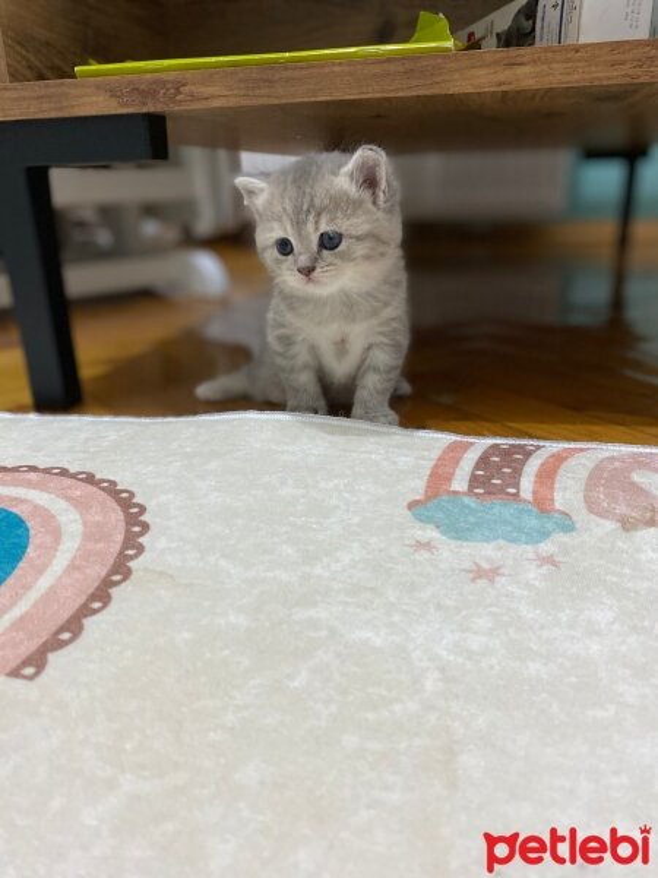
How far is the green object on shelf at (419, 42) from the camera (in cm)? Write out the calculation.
Edges: (75, 68), (449, 29)
Physical span ~ 17.0 cm
Span in pixels = sqrt((449 - 75)**2 + (68 - 29)**2) = 376 px
Focal length ~ 640 px
Distance from the camera = focal length * physical span / span in pixels = 640 * 17.0 / 376 = 28.9 cm
